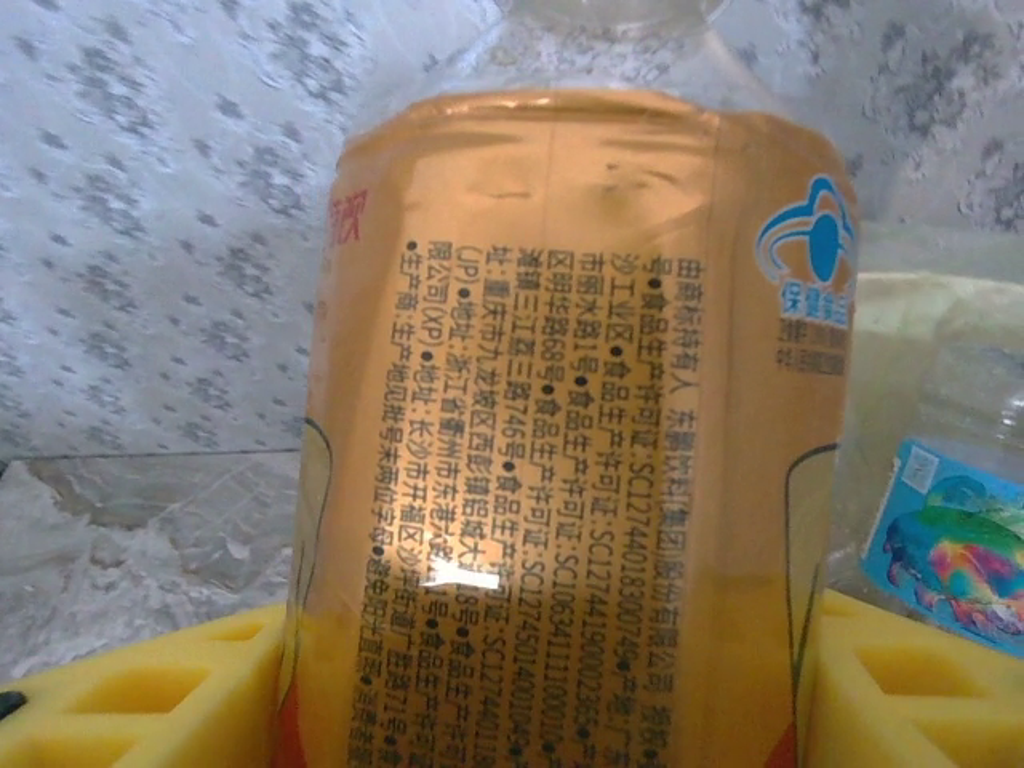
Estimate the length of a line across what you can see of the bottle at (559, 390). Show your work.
Real span ≈ 6.1 cm
Opposite edges: (310, 366), (841, 417)
Apparent span = √((841 − 310)² + (417 − 366)²) = 533 px
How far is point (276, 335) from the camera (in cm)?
47.8
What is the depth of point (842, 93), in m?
0.291
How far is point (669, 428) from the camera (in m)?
0.063
